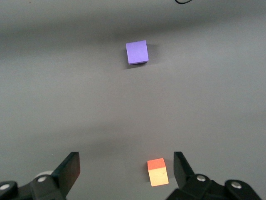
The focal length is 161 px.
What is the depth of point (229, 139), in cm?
57.6
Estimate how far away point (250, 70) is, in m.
0.537
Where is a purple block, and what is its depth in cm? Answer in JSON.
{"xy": [137, 52], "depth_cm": 47.9}
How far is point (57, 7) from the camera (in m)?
0.523
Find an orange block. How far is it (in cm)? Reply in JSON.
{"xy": [157, 172], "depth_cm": 53.9}
